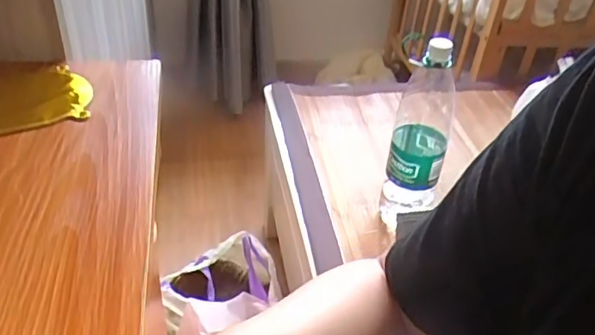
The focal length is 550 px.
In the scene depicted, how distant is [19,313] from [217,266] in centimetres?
82.2

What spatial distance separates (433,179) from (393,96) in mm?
406

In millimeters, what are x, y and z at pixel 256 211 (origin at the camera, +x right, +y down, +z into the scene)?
(-115, 125, 1546)

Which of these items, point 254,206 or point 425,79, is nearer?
point 425,79

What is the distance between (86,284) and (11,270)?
2.10 inches

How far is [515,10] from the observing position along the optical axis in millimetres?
1251

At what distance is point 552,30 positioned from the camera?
49.73 inches

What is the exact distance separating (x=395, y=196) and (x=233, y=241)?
15.51 inches

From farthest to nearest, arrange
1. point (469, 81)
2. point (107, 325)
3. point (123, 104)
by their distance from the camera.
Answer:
1. point (469, 81)
2. point (123, 104)
3. point (107, 325)

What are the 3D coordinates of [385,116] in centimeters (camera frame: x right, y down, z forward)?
(19.1, -11.1, 118.7)

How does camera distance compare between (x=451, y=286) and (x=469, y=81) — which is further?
(x=469, y=81)

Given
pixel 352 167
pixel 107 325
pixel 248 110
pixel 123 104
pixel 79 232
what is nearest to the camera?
pixel 107 325

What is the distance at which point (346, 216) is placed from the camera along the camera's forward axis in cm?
94.6

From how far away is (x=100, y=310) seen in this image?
0.349 metres

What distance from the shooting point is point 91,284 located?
363mm

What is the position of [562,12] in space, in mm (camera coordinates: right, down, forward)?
(605, -353, 1253)

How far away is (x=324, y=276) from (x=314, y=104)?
35.44 inches

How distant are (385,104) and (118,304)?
3.106ft

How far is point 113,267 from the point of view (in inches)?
14.62

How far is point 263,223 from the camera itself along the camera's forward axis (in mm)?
1561

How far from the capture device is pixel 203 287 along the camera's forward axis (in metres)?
1.133

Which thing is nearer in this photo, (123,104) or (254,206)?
(123,104)

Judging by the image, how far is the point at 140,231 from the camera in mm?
396
